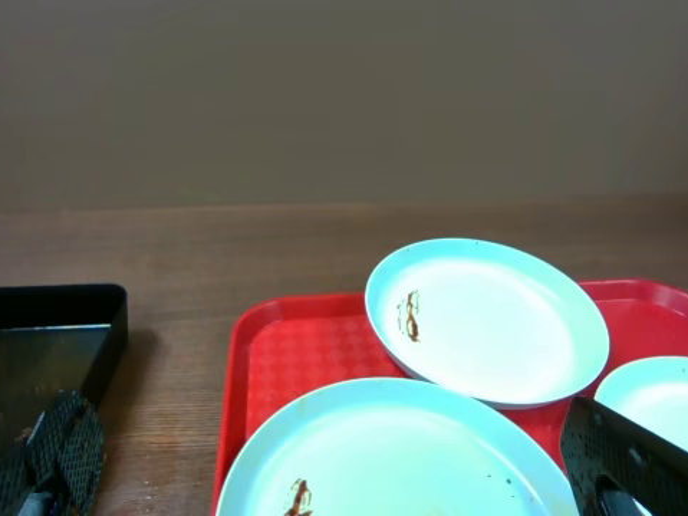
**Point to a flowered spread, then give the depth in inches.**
No flowered spread in view, so I can't say.

**Find any tray. Give the pixel, then the depth in inches.**
[300, 351], 14.2 inches

